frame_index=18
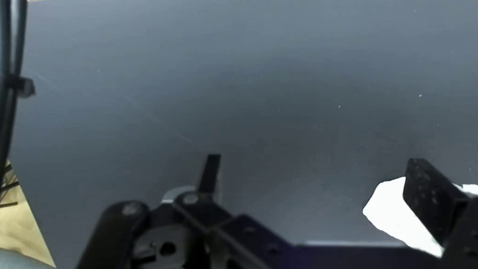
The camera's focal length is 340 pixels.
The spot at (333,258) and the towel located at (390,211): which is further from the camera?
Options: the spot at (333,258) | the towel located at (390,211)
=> the towel located at (390,211)
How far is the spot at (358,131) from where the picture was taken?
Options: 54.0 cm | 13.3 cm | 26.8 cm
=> 54.0 cm
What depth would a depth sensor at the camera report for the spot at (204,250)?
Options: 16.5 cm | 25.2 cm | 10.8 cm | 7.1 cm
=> 10.8 cm
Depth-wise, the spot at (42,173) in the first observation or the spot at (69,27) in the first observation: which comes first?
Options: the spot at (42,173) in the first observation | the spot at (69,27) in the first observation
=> the spot at (69,27) in the first observation
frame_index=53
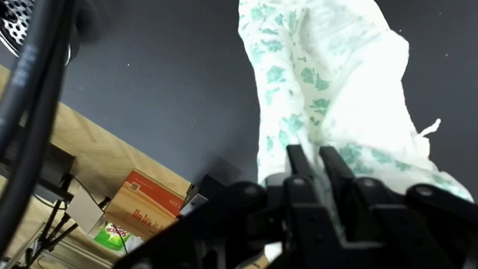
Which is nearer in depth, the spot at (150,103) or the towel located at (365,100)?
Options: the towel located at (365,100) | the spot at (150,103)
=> the towel located at (365,100)
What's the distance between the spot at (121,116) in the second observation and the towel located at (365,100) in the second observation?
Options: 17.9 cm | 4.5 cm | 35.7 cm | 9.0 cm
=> 35.7 cm
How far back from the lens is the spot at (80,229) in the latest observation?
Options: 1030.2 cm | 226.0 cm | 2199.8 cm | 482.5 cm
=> 226.0 cm
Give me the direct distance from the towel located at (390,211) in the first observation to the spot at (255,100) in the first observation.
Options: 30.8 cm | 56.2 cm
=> 30.8 cm
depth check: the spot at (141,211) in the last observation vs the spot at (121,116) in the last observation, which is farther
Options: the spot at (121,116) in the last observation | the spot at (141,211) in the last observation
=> the spot at (141,211) in the last observation
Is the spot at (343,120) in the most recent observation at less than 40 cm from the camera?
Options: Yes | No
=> Yes
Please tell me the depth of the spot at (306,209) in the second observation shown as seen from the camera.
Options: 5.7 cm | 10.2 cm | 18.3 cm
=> 10.2 cm
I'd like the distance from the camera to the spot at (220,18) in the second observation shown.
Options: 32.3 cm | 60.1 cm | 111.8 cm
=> 32.3 cm
